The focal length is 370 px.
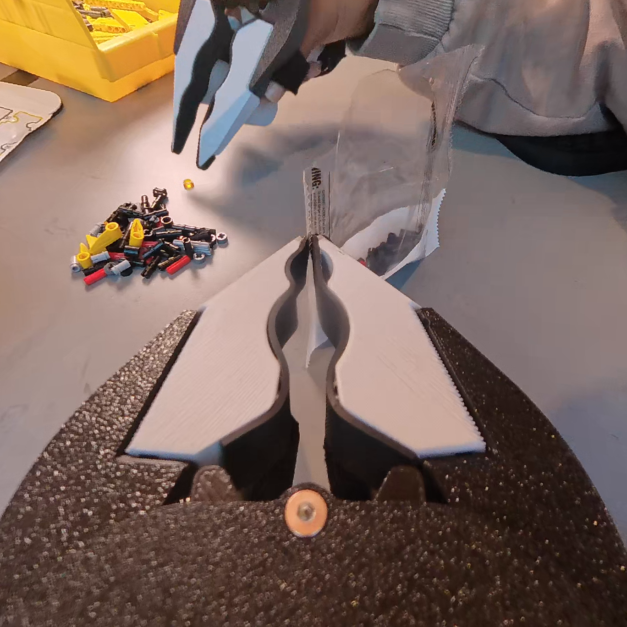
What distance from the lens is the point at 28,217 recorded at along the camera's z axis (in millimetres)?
250

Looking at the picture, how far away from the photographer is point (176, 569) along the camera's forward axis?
0.050 m

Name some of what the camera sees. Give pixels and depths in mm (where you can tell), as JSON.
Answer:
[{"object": "clear bag", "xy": [391, 173]}, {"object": "grey table", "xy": [20, 339], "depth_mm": 202}]

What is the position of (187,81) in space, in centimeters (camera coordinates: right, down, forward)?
(-8.9, -16.3, 24.3)

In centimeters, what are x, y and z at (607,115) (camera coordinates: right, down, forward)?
(25.7, -17.6, 30.6)

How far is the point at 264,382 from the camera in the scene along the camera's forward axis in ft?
0.257

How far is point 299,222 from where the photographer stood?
0.869 ft

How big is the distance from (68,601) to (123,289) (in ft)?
0.664

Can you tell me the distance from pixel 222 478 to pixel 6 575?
2.9 centimetres

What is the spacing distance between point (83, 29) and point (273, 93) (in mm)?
166

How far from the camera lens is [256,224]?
0.260 metres

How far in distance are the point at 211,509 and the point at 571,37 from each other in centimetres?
39.8

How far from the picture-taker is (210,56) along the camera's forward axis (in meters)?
0.244

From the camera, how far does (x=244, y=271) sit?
0.237 metres

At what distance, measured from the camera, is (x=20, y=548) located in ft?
0.182
